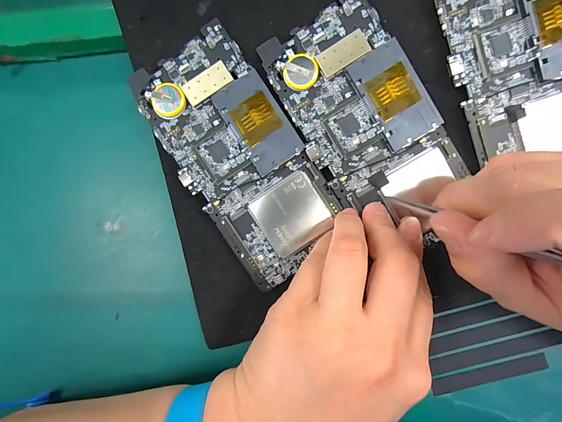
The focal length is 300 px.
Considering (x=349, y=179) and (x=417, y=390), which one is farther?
(x=349, y=179)

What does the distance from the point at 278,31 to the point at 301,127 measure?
0.058m

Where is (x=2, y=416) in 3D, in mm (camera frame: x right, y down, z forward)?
(-169, 125, 171)

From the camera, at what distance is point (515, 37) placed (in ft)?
0.566

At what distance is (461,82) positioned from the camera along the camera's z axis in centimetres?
17.6

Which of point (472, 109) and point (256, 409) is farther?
point (472, 109)

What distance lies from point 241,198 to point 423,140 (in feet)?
0.375

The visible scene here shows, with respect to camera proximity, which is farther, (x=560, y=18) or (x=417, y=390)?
(x=560, y=18)

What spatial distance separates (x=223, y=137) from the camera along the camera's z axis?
0.182 meters

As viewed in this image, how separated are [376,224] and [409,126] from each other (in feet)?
0.205

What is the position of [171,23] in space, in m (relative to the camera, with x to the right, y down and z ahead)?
(-0.069, -0.117, 0.186)

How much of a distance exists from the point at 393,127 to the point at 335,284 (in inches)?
3.99

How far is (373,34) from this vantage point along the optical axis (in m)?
0.177

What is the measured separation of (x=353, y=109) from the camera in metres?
0.180

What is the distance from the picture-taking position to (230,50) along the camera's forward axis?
18.2cm

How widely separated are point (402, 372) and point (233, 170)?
0.136 m

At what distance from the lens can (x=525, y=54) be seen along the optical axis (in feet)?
0.567

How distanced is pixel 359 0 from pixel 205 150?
125 millimetres

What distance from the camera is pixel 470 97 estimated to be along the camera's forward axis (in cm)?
17.6

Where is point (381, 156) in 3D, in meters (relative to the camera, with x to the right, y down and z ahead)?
(0.060, -0.033, 0.181)

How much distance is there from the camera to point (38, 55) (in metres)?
0.205
